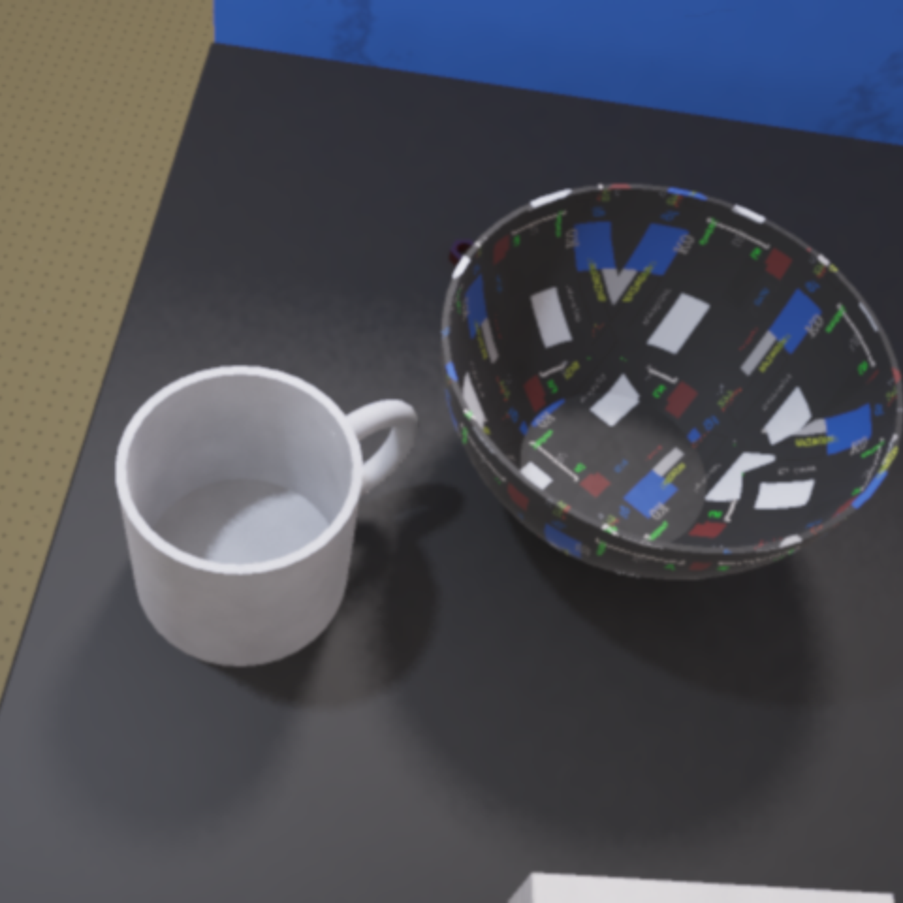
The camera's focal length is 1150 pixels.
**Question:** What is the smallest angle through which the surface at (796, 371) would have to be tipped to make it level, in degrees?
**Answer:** 62

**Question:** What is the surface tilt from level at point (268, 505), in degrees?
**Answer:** 0

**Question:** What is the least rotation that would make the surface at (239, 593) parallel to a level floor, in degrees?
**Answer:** 90

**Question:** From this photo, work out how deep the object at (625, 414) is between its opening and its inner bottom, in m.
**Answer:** 0.083

